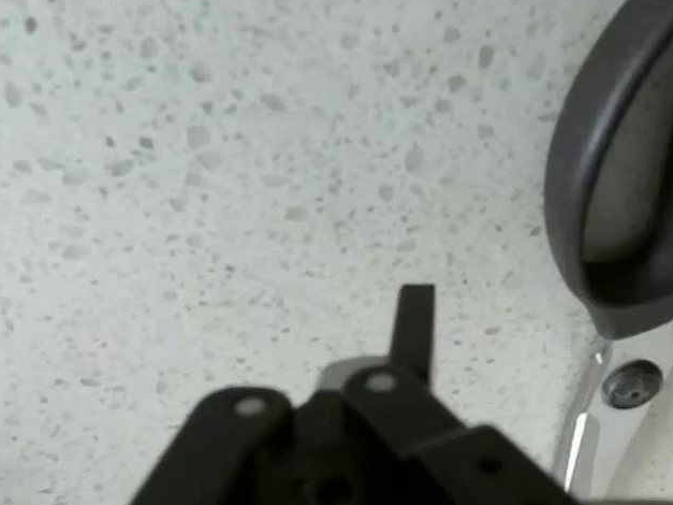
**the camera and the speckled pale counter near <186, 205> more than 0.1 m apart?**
Yes

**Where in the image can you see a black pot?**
I don't see any black pot in this image.

